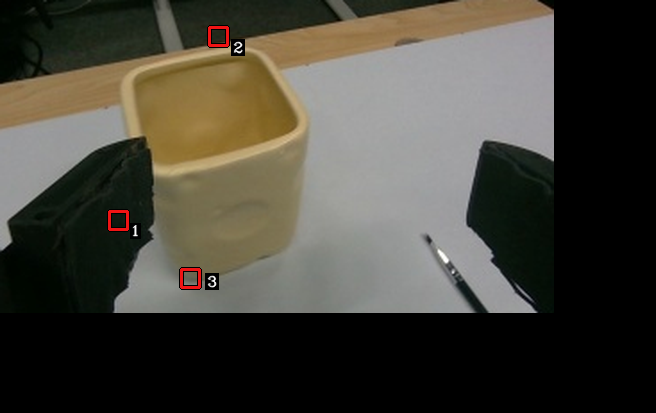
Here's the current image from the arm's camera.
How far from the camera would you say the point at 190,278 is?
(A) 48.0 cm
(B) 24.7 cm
B
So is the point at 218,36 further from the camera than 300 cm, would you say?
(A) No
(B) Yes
A
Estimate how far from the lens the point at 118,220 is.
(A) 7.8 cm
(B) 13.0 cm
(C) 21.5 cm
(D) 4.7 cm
A
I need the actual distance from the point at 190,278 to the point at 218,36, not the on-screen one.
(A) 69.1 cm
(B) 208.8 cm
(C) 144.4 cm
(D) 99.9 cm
C
